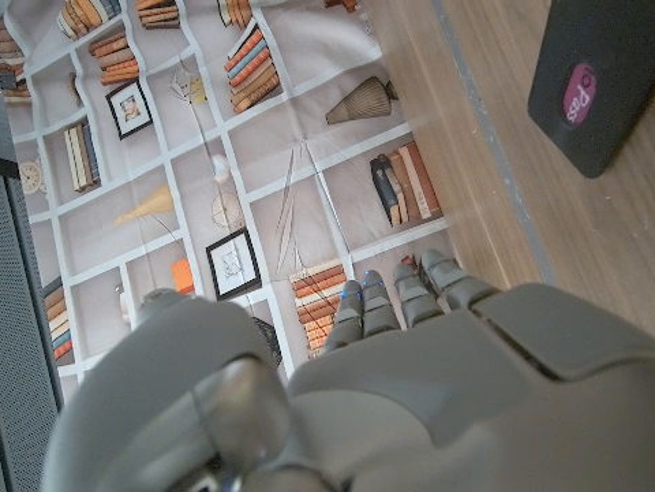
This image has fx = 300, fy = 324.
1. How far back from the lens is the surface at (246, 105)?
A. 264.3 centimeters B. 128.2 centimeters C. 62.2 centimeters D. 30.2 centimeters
C
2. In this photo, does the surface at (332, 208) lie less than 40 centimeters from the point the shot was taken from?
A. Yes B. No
B
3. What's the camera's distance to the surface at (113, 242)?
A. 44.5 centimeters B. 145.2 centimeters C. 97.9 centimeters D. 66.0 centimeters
D
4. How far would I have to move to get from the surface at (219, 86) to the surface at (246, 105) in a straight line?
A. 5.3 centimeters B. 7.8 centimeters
B
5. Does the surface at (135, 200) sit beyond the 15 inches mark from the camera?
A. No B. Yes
B
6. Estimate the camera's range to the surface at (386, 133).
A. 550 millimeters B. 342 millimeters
A
